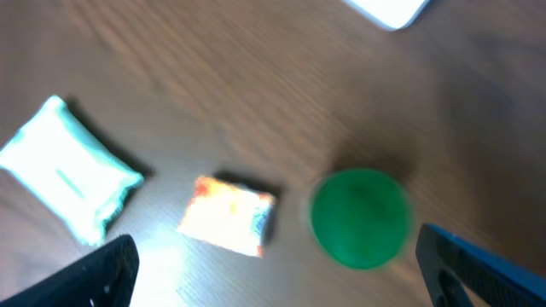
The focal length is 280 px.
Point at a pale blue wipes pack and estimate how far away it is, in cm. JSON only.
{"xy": [69, 167], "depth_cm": 25.6}
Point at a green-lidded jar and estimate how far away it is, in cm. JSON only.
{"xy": [358, 217], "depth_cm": 18.1}
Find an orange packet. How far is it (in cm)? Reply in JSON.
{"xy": [228, 216], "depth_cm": 23.9}
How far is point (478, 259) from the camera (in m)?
0.07
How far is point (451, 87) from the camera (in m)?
0.28
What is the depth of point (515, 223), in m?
0.26
